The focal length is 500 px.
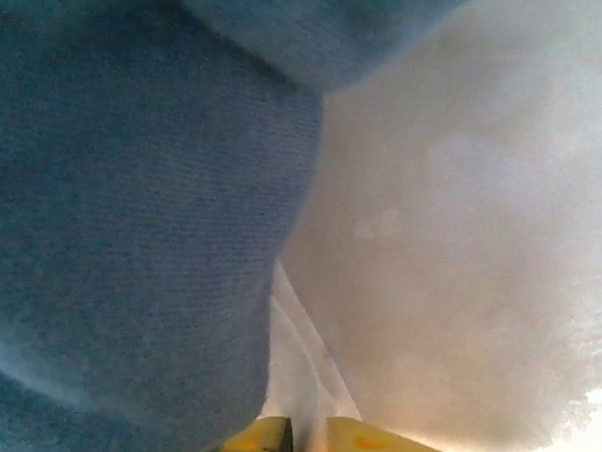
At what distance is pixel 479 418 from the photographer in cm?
8.9

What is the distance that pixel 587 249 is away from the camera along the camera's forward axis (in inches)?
3.12

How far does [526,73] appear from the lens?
77 mm

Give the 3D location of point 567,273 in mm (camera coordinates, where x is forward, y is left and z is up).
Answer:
(81, -44, -8)

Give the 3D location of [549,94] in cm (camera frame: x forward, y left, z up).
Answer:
(7.7, -3.8, 2.0)

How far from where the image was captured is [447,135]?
0.082 m

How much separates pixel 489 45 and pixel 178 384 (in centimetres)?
6.7

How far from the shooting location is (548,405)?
0.280 feet

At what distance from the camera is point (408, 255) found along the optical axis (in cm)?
8.8

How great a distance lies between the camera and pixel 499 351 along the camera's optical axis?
3.39 inches

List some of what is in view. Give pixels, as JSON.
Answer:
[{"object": "teal t-shirt", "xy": [90, 197]}]

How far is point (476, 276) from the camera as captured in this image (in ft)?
0.279

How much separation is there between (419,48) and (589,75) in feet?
0.084

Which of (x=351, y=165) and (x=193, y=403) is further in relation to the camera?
(x=351, y=165)

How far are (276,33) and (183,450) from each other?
0.193 feet

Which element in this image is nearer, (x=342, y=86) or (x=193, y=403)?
(x=193, y=403)
